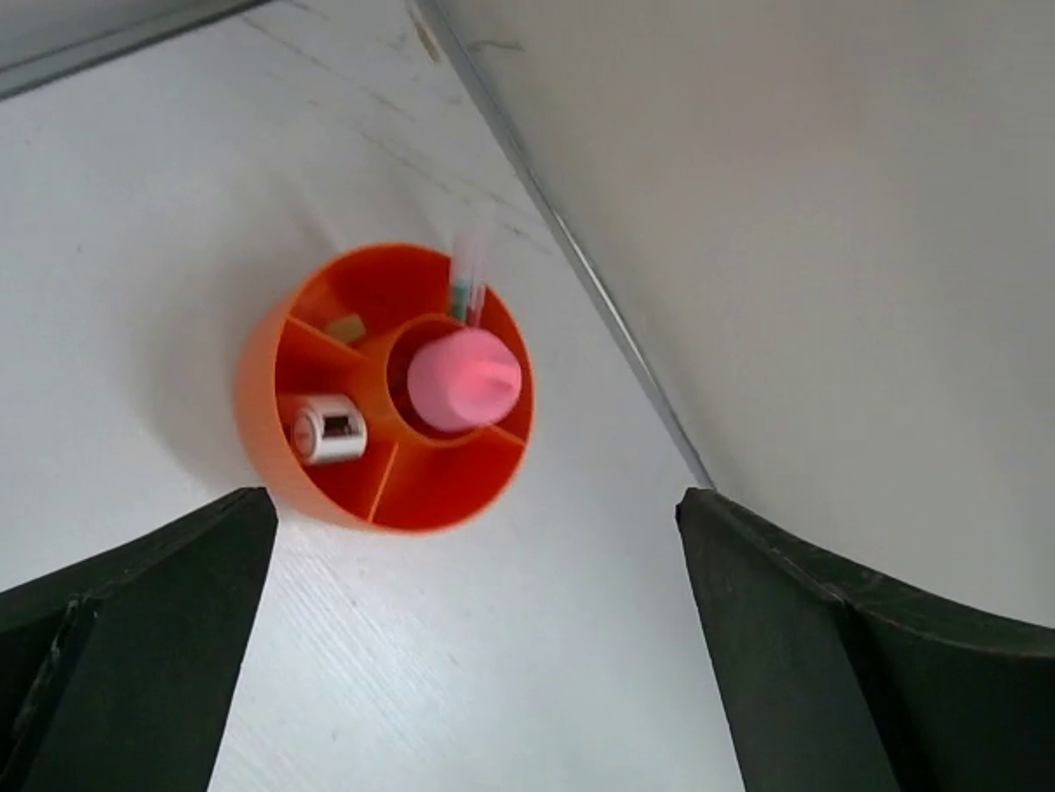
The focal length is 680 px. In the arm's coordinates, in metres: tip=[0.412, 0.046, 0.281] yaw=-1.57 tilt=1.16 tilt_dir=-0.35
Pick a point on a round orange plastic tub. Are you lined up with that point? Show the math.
Round orange plastic tub: at (422, 479)
Where the gripper would land if it went straight down: (184, 519)
Error right in the image ~ 0.122 m
Error up in the image ~ 0.024 m
Image right, in the arm's axes = (cos(yaw), sin(yaw)) = (cos(-1.57), sin(-1.57)) = (0.001, -1.000)
Image up, in the arm's axes = (-sin(yaw), cos(yaw)) = (1.000, 0.001)
Move = error right * image right + error up * image up = 0.122 * (0.001, -1.000) + 0.024 * (1.000, 0.001) = (0.024, -0.122) m
Target = tip + move = (0.412, 0.046) + (0.024, -0.122) = (0.436, -0.076) m
Distance to move = sqrt(0.024**2 + (-0.122)**2) = 0.124 m
Lined up (within 0.02 m)? 0.124 >= 0.02, so no
